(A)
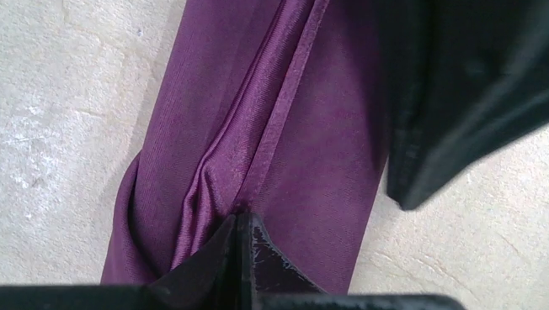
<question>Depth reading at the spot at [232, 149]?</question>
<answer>From the viewpoint of this photo, the spot at [232, 149] is 14.3 centimetres away.</answer>
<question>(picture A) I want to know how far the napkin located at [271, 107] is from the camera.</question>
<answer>The napkin located at [271, 107] appears at a camera distance of 14.4 centimetres.</answer>
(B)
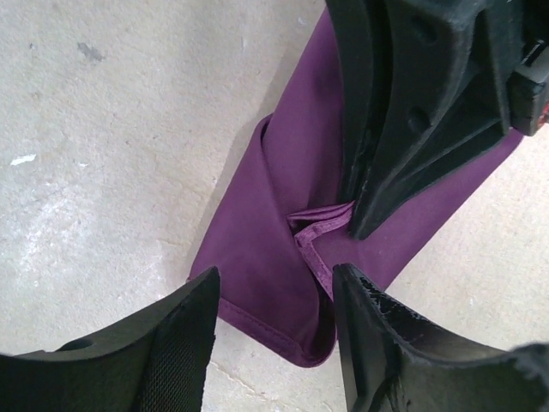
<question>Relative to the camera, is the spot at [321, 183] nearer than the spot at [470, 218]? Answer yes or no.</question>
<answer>yes</answer>
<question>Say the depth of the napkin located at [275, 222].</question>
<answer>The depth of the napkin located at [275, 222] is 16.1 centimetres.</answer>
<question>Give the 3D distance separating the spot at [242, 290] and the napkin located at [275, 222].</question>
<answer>A straight line from the spot at [242, 290] to the napkin located at [275, 222] would be 3.3 centimetres long.</answer>
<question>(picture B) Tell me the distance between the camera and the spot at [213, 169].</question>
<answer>The spot at [213, 169] appears at a camera distance of 17.4 centimetres.</answer>
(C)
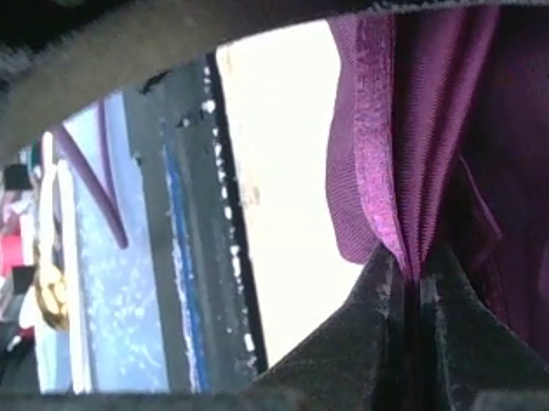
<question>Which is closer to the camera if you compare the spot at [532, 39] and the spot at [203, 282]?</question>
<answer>Checking the spot at [532, 39] against the spot at [203, 282], the one with less depth is the spot at [532, 39].</answer>
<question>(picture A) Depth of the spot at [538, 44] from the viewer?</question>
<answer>The range from the camera to the spot at [538, 44] is 6.4 centimetres.</answer>
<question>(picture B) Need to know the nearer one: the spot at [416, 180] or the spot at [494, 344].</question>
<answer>Comparing the spot at [416, 180] and the spot at [494, 344], the smaller distance from the camera belongs to the spot at [416, 180].</answer>
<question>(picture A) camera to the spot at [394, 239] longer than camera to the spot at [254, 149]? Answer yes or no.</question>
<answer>yes</answer>
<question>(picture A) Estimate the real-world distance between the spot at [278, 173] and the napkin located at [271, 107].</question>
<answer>The actual distance between the spot at [278, 173] and the napkin located at [271, 107] is close to 2.7 centimetres.</answer>
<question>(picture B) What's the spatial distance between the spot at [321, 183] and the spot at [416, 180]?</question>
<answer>The direct distance between the spot at [321, 183] and the spot at [416, 180] works out to 4.2 centimetres.</answer>
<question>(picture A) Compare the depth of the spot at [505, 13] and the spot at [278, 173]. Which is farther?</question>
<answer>Comparing the spot at [278, 173] and the spot at [505, 13], the more distant object is the spot at [278, 173].</answer>
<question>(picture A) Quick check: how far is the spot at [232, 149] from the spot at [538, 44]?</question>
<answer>A straight line from the spot at [232, 149] to the spot at [538, 44] would be 10.2 centimetres long.</answer>
